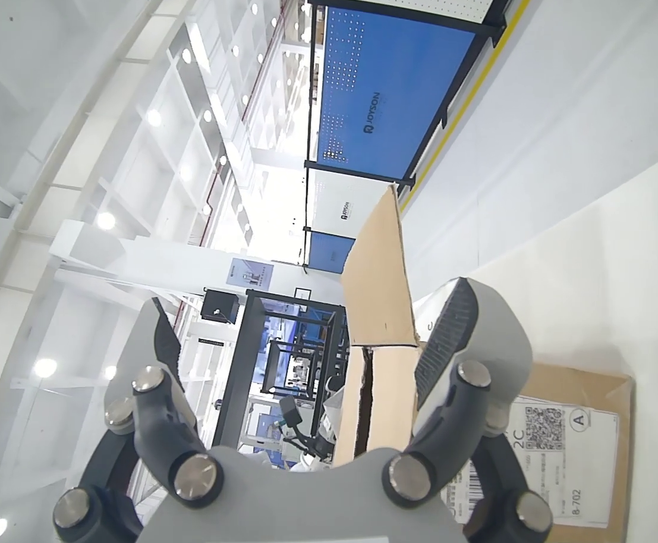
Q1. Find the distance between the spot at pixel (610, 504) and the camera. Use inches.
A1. 6.9

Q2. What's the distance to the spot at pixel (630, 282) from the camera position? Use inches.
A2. 8.5

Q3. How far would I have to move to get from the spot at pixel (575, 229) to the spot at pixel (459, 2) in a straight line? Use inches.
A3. 83.6

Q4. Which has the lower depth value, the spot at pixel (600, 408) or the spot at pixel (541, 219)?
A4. spot at pixel (600, 408)

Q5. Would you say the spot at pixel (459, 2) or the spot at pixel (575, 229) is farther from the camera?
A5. spot at pixel (459, 2)

